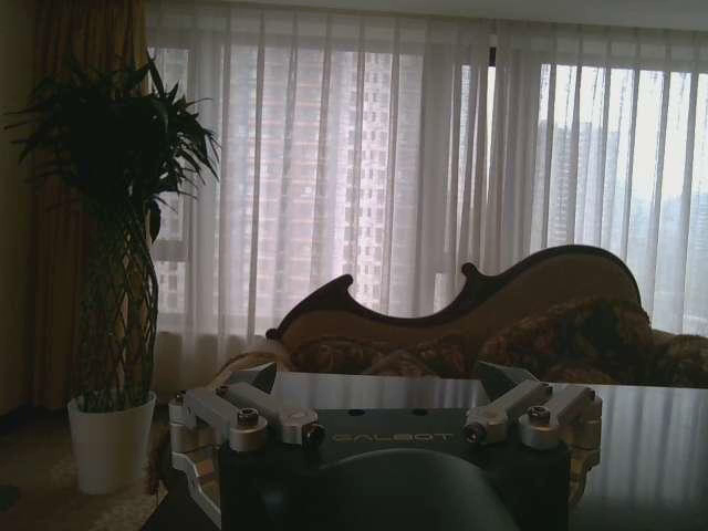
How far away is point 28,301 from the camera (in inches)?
90.79

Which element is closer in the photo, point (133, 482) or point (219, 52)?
point (133, 482)

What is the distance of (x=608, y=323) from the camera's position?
1.68m

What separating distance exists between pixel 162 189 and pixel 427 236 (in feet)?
4.66

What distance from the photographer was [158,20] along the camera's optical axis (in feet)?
7.91

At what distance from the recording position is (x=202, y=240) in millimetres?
2496

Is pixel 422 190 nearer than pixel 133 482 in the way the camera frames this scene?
No

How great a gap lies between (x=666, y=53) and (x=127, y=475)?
11.641ft

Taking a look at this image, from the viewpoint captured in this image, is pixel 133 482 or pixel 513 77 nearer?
pixel 133 482

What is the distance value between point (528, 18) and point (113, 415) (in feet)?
8.87

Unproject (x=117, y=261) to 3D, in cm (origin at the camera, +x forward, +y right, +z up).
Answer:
(177.9, -97.1, 4.2)

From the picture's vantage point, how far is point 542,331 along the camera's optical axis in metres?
1.71

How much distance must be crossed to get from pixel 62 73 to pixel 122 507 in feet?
6.81

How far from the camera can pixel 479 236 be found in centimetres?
254.4

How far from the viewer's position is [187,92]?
7.964 feet

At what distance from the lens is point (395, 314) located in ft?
8.28

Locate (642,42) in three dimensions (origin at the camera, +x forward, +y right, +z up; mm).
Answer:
(2534, 1684, 1345)

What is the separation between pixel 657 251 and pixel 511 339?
151.7cm

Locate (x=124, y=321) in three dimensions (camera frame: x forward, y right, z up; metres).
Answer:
(1.722, -0.914, -0.196)

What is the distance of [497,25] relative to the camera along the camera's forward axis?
2494 millimetres

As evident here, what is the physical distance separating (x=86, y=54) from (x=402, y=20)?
1.70m
